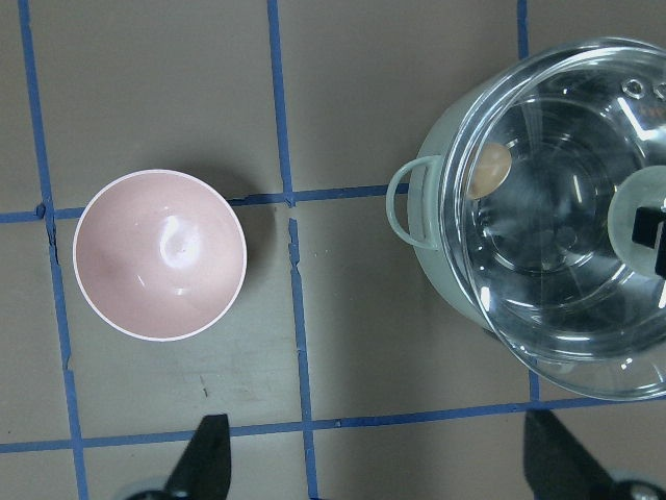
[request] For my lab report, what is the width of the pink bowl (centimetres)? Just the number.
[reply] 14.3
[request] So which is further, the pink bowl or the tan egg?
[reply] pink bowl
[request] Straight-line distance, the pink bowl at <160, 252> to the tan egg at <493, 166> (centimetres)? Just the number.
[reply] 32.2
